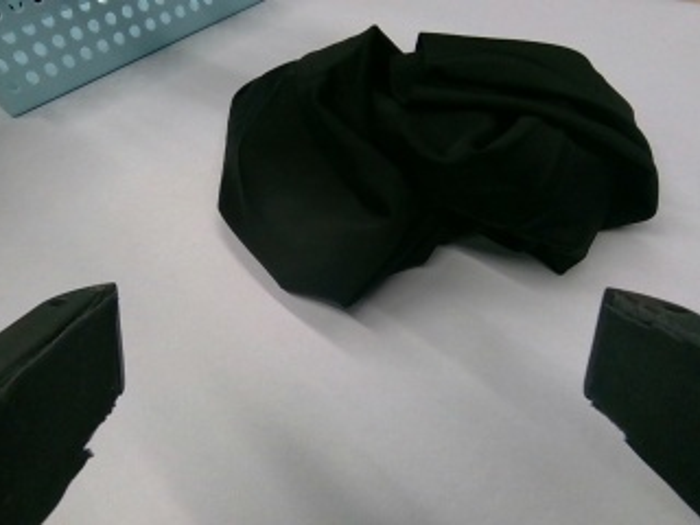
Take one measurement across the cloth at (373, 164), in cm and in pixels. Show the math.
Real size ≈ 17.6 cm
Edge pixels: (222, 189), (635, 122)
Size in pixels = √((635 - 222)² + (189 - 122)²) = 418 px
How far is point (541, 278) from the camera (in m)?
0.19
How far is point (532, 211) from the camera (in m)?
0.18
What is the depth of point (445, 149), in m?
0.18
